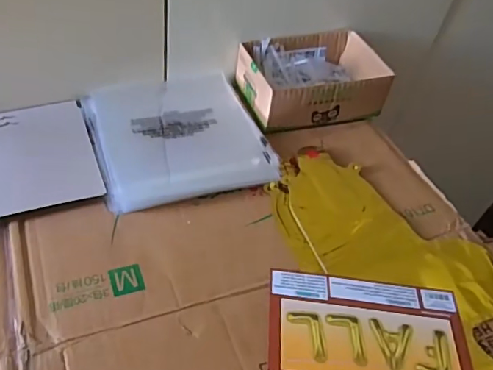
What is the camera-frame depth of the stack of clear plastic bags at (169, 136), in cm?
64.3
